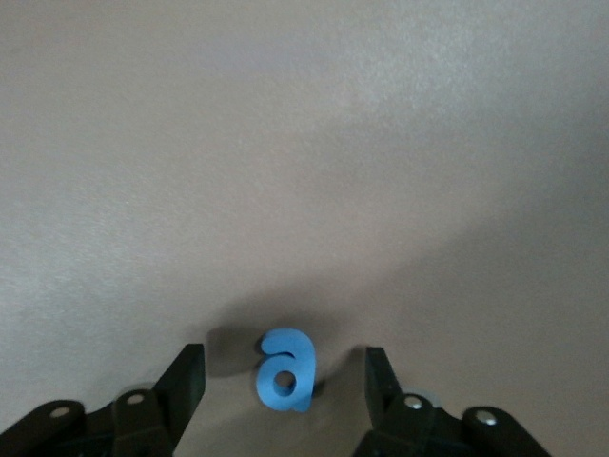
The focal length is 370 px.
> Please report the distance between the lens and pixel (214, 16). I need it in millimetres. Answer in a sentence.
Measured from the camera, pixel (214, 16) is 145 mm away.
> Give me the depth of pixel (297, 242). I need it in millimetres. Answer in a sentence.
In this image, the depth of pixel (297, 242) is roughly 154 mm.
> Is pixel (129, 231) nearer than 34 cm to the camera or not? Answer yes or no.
Yes
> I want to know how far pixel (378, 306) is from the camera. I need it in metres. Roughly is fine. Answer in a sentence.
The distance from the camera to pixel (378, 306) is 0.16 m.
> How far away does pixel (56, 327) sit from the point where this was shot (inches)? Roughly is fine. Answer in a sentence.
From the lens, pixel (56, 327) is about 6 in away.
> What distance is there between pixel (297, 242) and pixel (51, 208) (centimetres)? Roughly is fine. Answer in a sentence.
A string stretched from pixel (297, 242) to pixel (51, 208) would measure 10 cm.
